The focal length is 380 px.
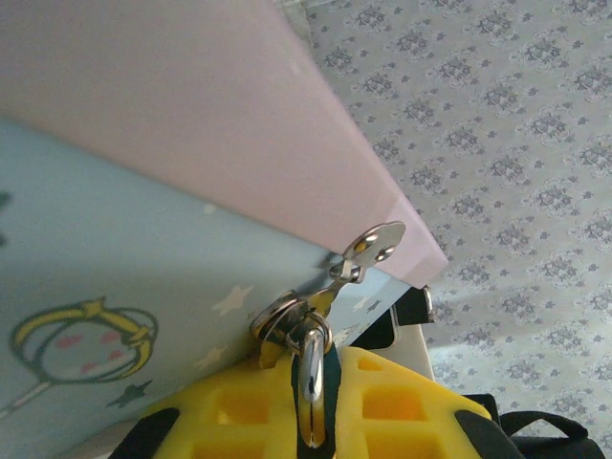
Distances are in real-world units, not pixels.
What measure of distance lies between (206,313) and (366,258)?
0.04m

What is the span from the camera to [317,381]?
6.8cm

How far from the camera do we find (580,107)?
579 mm

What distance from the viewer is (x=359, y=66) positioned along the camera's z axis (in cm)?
66.8

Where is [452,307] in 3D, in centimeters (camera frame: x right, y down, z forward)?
(25.0, 13.6, 65.8)

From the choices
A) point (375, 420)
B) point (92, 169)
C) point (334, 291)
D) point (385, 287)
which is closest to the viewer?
point (92, 169)

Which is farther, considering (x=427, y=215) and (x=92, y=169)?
(x=427, y=215)

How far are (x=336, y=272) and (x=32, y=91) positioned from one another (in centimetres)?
5.9

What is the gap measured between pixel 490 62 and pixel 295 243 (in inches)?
26.69

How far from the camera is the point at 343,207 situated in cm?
6.6

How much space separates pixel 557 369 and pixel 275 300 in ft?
2.36

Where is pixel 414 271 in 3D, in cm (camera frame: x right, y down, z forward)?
(3.2, 1.3, 11.6)

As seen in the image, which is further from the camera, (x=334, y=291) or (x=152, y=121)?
(x=334, y=291)

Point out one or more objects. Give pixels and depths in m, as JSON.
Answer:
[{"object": "metal shackle", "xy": [311, 373], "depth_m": 0.069}, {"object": "padlock", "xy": [332, 388], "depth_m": 0.073}]

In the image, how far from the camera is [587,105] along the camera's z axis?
576 millimetres

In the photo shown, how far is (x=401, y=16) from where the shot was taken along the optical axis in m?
0.64

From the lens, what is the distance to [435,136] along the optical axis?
0.64 metres

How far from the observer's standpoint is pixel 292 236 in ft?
0.21
